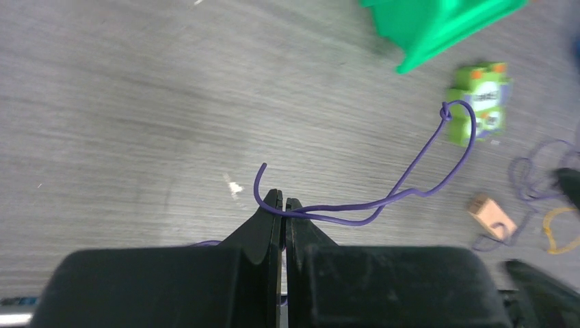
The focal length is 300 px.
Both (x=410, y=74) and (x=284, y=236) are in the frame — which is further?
(x=410, y=74)

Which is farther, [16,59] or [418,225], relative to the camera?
[418,225]

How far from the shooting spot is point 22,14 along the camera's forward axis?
154mm

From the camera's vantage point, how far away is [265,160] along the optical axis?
8.98 inches

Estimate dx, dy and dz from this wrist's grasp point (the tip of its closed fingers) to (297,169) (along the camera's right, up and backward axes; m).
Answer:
(0.009, 0.014, -0.091)

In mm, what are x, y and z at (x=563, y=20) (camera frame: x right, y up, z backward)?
(269, 143, -289)

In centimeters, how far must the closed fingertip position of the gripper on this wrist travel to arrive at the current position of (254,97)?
9.2

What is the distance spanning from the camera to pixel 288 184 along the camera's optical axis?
0.24 meters

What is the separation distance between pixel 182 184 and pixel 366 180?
157 mm

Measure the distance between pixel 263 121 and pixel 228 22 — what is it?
69 millimetres

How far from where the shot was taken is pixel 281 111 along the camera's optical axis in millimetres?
219

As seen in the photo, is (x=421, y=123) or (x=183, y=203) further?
(x=421, y=123)

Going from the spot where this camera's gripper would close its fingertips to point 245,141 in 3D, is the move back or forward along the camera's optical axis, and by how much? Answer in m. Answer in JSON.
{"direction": "forward", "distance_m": 0.068}

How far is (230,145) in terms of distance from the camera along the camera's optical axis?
0.21 meters

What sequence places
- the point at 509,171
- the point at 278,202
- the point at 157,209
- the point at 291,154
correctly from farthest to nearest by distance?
1. the point at 509,171
2. the point at 291,154
3. the point at 157,209
4. the point at 278,202

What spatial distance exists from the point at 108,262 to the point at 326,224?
0.806 ft

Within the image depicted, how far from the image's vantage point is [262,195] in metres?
0.24

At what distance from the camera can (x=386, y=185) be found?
0.28 metres

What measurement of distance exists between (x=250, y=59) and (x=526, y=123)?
1.018 feet

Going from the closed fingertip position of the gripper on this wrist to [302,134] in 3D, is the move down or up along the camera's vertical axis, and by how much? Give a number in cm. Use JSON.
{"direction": "up", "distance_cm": 4.2}

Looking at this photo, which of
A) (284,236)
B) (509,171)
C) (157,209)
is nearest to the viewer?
(284,236)

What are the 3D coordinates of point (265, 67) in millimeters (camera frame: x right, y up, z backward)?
(-17, 68, -205)

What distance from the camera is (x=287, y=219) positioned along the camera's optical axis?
0.11 metres

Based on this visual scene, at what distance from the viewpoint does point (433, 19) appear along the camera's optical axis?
158 mm

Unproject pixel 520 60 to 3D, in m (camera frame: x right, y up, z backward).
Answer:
(0.227, 0.103, -0.287)

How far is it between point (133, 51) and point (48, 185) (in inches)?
3.92

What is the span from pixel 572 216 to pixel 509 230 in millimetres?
158
